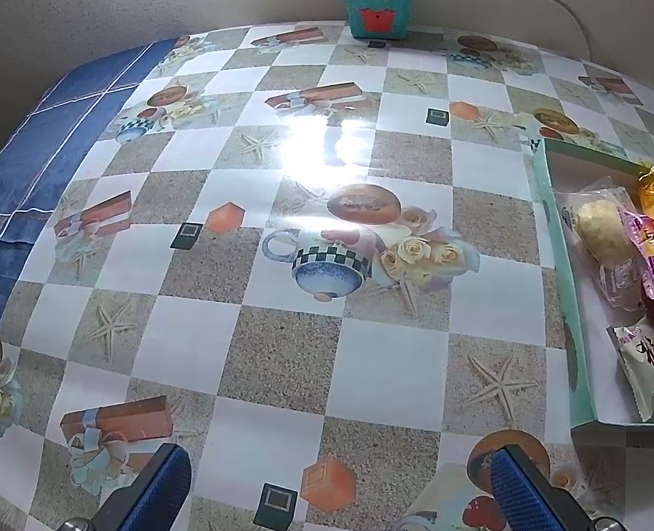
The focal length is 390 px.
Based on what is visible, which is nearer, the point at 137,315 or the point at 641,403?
the point at 641,403

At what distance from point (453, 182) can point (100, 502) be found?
338 mm

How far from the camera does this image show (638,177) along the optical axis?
0.263m

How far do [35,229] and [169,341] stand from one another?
0.233 m

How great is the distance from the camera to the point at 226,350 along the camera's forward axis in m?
0.226

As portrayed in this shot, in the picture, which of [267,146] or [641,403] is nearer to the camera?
[641,403]

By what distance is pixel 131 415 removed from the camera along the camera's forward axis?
0.207 m

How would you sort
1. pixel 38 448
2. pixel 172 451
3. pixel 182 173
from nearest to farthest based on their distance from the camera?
pixel 172 451, pixel 38 448, pixel 182 173

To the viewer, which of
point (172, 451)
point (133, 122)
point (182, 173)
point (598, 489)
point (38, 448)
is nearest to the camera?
point (172, 451)

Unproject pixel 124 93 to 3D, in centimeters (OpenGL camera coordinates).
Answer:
(-26.7, 24.5, -43.0)

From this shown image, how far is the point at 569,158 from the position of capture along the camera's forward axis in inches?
10.77

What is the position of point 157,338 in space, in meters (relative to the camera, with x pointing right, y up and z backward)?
(-0.113, -0.045, -0.235)

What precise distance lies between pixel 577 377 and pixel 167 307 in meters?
0.264

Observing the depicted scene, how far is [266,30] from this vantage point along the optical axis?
46.8 centimetres

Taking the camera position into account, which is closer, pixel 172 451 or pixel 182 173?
pixel 172 451

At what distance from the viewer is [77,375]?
0.226 m

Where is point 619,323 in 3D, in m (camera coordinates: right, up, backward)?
(0.202, -0.030, -0.208)

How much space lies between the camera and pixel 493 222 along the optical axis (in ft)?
0.860

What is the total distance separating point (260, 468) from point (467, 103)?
0.361m

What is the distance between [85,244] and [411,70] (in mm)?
366

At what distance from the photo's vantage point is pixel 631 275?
18.9 centimetres

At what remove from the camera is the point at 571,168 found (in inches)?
10.90

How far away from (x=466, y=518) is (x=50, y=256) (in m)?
0.385
